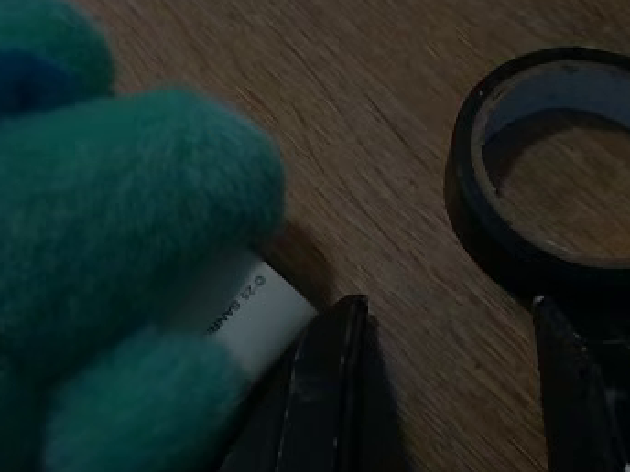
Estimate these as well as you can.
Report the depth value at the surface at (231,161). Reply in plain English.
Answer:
The range from the camera to the surface at (231,161) is 10 centimetres.
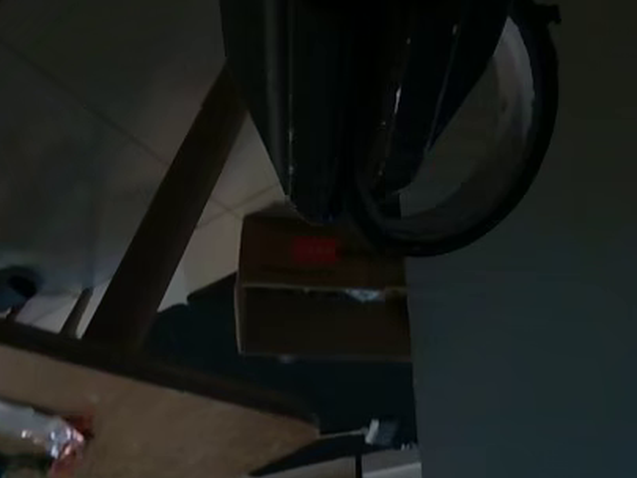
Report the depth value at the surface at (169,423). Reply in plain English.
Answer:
The range from the camera to the surface at (169,423) is 44 centimetres.
